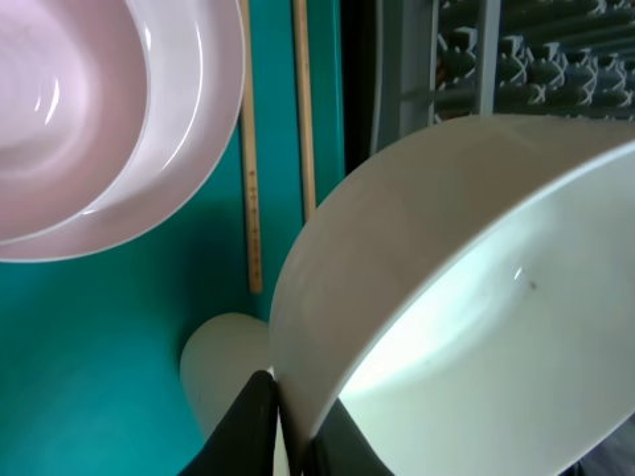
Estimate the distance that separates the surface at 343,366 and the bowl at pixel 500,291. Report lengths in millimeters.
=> Roughly 90 mm in a straight line.
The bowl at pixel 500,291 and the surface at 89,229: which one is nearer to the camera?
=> Pretty sure it's the bowl at pixel 500,291.
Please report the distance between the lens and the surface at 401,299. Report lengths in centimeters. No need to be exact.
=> Close to 7 cm.
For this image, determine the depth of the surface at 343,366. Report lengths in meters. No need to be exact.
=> Its depth is about 0.07 m.
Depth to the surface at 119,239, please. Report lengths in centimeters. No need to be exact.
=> About 19 cm from the camera.
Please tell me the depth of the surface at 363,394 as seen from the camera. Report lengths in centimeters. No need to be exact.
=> It's about 14 cm away.
